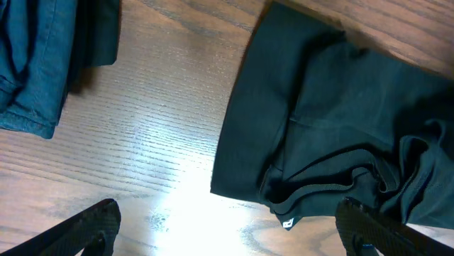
the dark fabric at [338, 131] horizontal side vs hand ... Right.
TCP approach distance the dark fabric at [338, 131] ... 16 centimeters.
